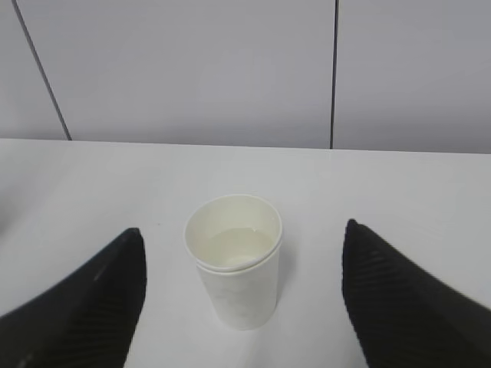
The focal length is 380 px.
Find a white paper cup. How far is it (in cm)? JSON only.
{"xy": [232, 235], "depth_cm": 31.0}
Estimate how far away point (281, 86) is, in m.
0.499
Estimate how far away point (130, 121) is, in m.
0.579
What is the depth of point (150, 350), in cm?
29.6
